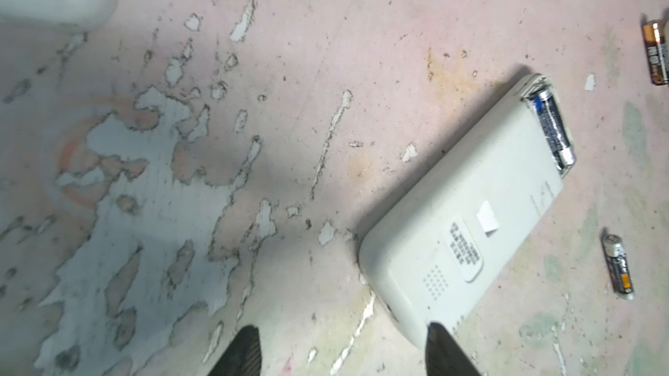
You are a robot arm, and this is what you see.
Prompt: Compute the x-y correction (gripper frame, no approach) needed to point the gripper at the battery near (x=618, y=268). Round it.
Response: Right: 0.18 m / down: 0.08 m

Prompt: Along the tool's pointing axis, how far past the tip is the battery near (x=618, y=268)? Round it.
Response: 0.10 m

